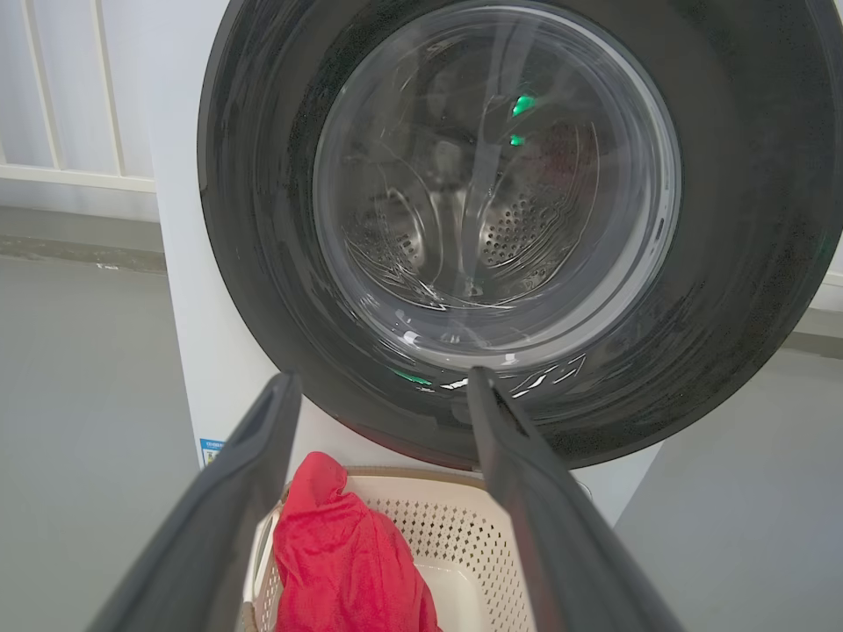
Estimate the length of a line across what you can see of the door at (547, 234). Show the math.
True size ≈ 47.2 cm
Edges: (209, 234), (840, 234)
Size in pixels = 840 - 209 = 631 px
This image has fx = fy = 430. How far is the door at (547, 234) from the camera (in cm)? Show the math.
Depth = focal length × true size / size in pixels = 430 × 47.2 / 631 = 32.2 cm
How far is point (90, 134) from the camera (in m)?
1.081
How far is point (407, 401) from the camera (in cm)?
44.1
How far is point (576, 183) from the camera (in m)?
0.392
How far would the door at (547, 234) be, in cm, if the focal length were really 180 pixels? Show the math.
Depth = focal length × true size / size in pixels = 180 × 47.2 / 631 = 13.5 cm
